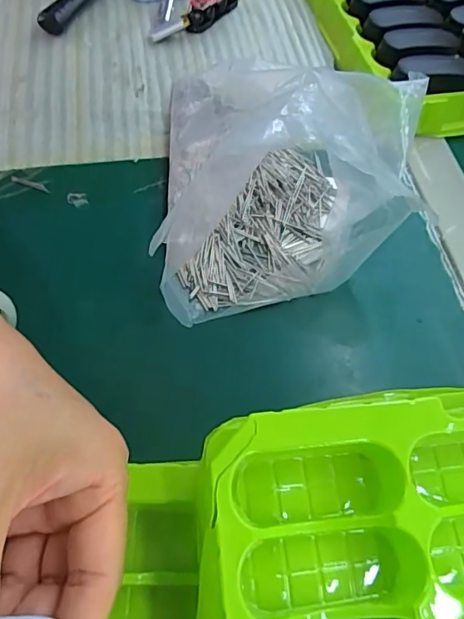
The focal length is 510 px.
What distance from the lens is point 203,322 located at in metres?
0.298

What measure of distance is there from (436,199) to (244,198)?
0.138m

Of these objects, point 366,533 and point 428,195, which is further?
point 428,195

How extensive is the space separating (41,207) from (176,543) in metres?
0.221

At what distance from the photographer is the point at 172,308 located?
0.298m

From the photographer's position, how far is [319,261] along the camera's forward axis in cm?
31.9

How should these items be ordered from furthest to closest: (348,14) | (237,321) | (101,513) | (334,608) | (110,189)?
1. (348,14)
2. (110,189)
3. (237,321)
4. (334,608)
5. (101,513)

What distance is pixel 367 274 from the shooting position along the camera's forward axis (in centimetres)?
30.5

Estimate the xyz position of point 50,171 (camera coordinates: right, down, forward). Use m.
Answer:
(-0.126, -0.096, 0.342)

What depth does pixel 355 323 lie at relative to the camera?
308 mm

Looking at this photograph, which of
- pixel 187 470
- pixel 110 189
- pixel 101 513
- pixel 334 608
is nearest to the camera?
pixel 101 513

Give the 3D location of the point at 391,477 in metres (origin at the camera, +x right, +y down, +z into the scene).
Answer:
(0.066, 0.069, 0.222)

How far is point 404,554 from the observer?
23.0 centimetres

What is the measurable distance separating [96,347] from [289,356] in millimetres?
113

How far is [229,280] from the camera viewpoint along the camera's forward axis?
314mm

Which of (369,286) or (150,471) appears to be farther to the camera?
(369,286)

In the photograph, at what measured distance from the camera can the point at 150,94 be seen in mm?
376

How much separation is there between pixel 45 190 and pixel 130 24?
18.8cm

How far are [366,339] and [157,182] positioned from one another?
0.173 meters

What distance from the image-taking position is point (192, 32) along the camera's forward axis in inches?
16.16

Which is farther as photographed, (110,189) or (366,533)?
(110,189)

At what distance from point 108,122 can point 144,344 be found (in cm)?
17.6

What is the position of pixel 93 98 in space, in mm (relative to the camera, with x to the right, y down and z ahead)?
(-106, -161, 370)
